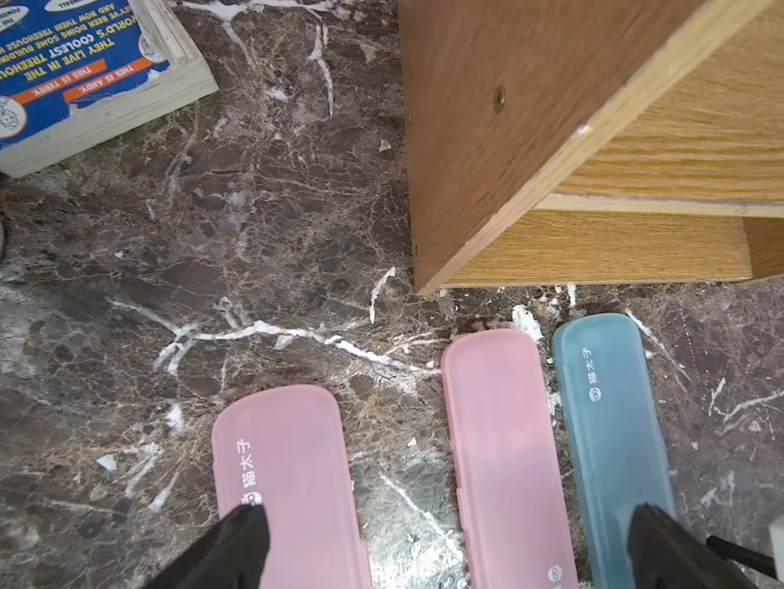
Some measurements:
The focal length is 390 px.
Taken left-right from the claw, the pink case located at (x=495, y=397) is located 4 cm right.
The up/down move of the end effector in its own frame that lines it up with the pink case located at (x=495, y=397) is 9 cm down.
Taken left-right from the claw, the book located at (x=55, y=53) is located 23 cm left.
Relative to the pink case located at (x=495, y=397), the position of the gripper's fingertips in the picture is lower.
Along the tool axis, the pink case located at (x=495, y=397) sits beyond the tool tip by 16 cm.
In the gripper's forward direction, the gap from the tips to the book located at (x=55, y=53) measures 20 cm.
